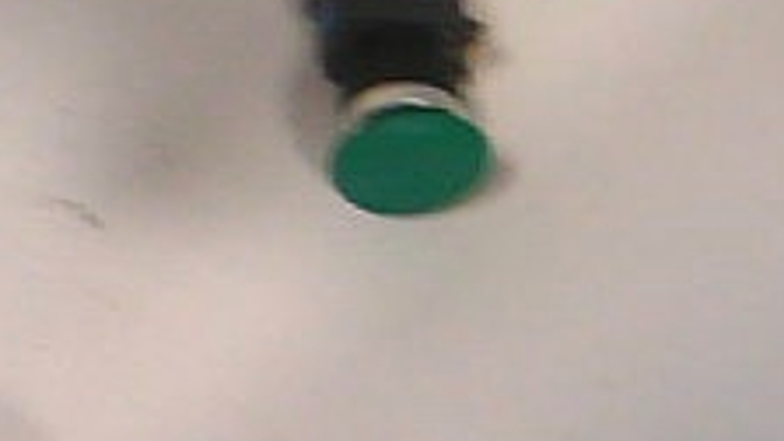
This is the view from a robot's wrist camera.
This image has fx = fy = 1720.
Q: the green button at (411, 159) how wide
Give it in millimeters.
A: 36 millimeters.
